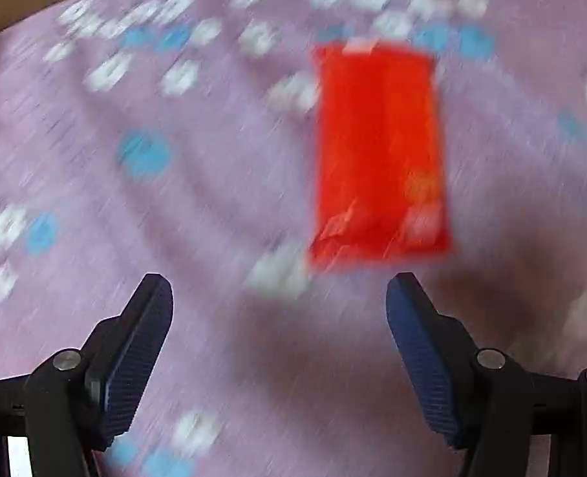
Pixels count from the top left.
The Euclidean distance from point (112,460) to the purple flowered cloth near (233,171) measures 16 cm.
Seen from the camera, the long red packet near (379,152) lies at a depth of 17 cm.
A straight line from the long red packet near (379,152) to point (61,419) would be 15 cm long.
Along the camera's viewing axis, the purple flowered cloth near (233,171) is 19 cm out.
